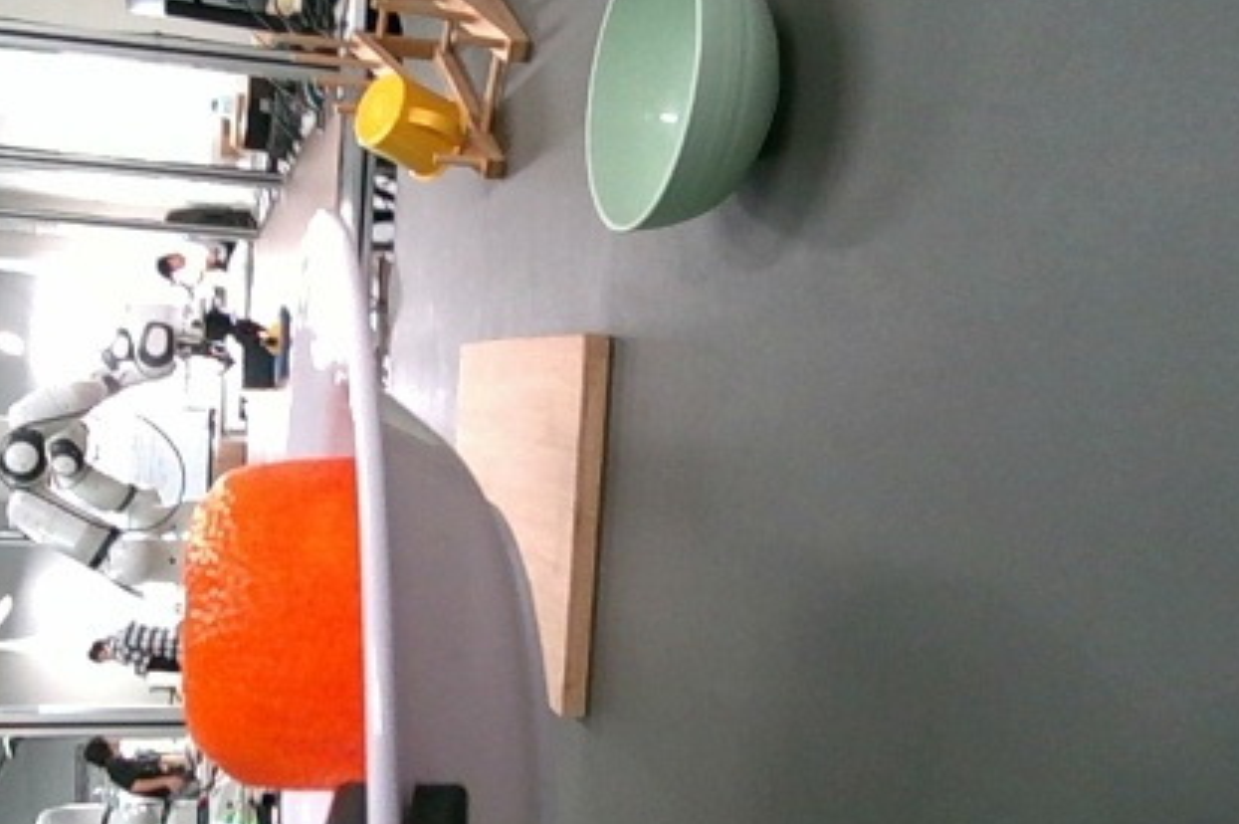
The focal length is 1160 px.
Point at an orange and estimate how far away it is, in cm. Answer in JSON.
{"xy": [276, 637], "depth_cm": 18.1}
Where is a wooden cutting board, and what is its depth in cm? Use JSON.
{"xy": [535, 395], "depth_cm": 79.3}
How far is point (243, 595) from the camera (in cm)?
18.4
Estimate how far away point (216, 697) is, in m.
0.18
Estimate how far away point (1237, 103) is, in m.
0.28
